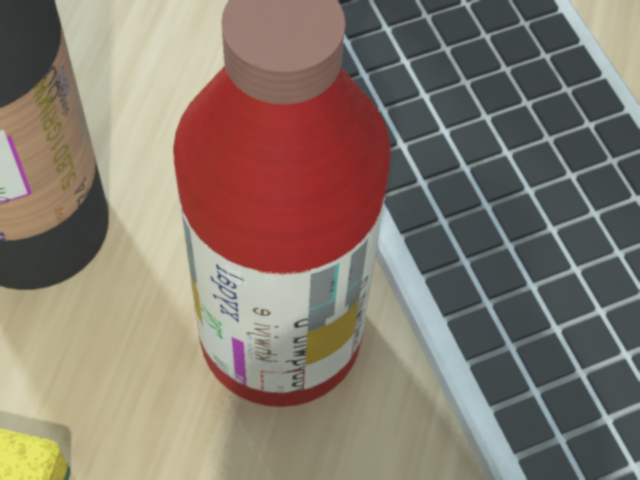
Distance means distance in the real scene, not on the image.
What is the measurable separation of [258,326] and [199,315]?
3.9 cm

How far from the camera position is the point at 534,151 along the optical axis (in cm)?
45.5

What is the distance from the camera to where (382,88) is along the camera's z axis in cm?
46.8

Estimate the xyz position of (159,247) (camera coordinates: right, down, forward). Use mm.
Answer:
(-64, 3, 448)

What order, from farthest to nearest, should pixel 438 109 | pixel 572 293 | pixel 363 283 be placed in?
pixel 438 109
pixel 572 293
pixel 363 283

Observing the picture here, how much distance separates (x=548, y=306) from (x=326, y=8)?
187mm

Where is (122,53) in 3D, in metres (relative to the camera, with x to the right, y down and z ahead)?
(-0.086, -0.081, 0.494)

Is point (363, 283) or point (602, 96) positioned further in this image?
point (602, 96)

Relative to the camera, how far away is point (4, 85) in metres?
0.332

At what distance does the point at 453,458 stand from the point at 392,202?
0.101 metres

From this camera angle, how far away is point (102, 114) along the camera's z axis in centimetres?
47.8

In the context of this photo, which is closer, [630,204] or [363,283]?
[363,283]

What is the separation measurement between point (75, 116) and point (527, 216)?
177 millimetres

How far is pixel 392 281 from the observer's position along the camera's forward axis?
435mm

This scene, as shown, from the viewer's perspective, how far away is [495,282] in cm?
42.6

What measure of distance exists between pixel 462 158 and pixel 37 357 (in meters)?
0.183

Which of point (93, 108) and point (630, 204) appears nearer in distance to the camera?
point (630, 204)

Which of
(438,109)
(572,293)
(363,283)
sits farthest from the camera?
(438,109)

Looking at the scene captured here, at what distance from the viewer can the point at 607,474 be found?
0.394m

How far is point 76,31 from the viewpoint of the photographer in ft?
1.636

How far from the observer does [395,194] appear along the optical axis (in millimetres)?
444

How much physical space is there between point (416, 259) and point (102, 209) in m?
0.122

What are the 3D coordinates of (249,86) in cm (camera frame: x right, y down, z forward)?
(-1.7, -3.7, 27.6)
